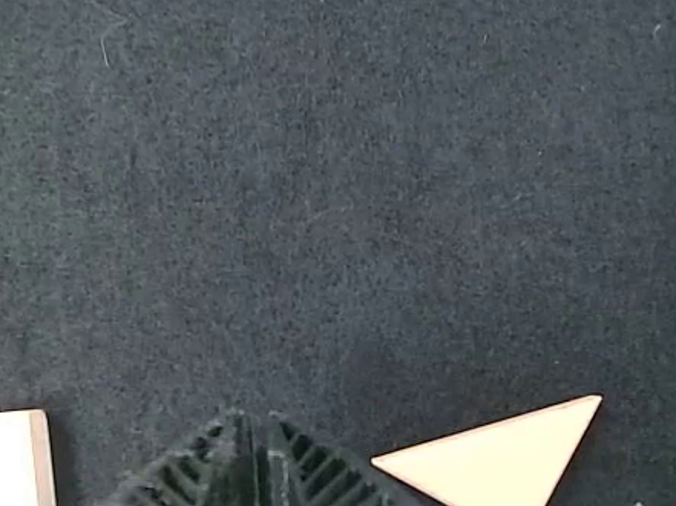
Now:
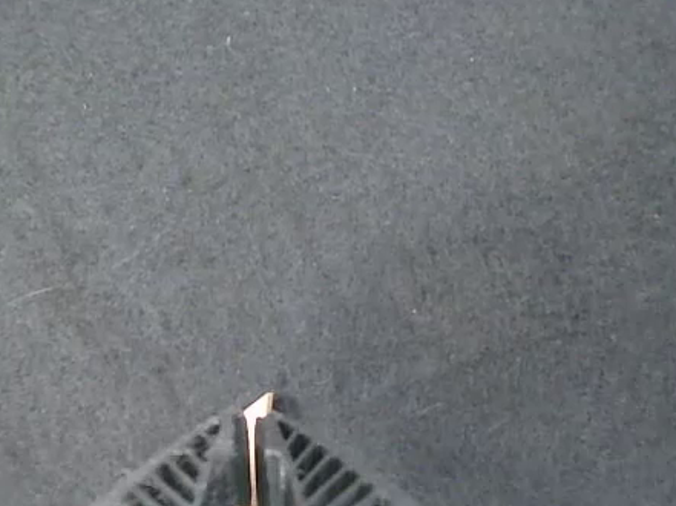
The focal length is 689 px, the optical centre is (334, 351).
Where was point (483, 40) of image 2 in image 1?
out of view
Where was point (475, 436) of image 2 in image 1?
out of view
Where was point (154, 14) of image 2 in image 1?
out of view
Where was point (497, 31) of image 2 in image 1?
out of view
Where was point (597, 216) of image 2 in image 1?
out of view
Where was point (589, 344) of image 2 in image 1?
out of view
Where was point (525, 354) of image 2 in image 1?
out of view
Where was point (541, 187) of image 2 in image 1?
out of view
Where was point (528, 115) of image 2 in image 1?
out of view
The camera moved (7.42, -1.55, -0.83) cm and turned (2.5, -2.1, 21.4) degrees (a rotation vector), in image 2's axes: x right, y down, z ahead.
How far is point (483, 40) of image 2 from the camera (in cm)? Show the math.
In image 1: out of view, so can't triangulate
Estimated depth ~ 16.1 cm
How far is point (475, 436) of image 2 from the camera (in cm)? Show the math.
In image 1: out of view, so can't triangulate
Estimated depth ~ 15.1 cm
